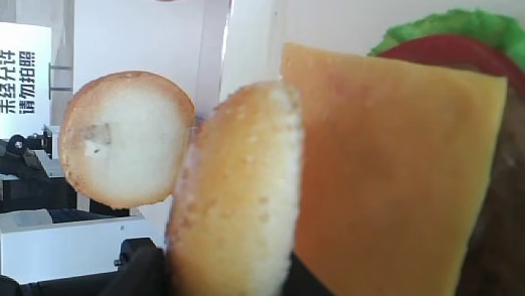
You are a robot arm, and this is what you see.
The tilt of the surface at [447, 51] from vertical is 62°.
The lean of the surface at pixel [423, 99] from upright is 87°.
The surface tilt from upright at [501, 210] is 79°.
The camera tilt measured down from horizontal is 34°.
